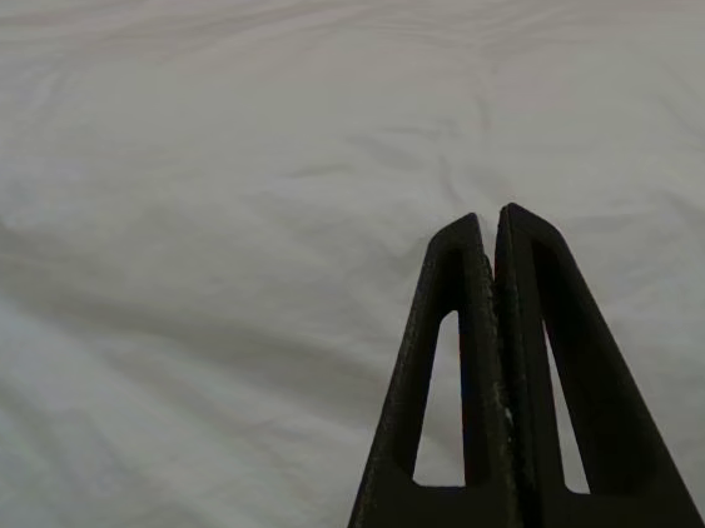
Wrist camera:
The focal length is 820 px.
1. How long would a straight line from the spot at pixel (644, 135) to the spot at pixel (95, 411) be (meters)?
0.365
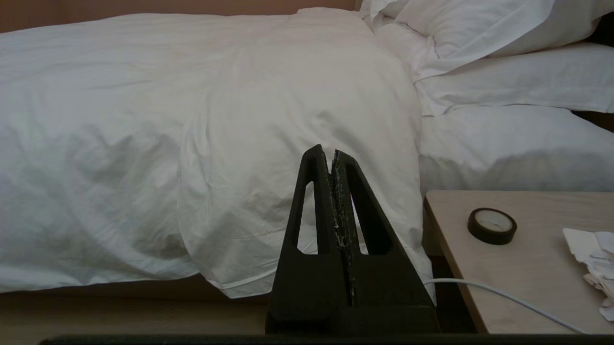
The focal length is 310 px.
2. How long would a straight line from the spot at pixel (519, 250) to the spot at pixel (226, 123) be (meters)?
0.436
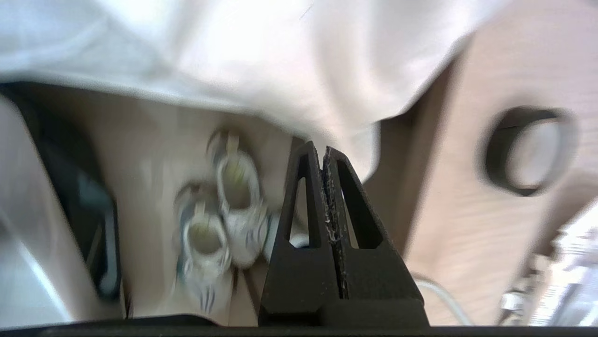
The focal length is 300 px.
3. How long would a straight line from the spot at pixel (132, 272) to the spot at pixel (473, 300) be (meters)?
0.659
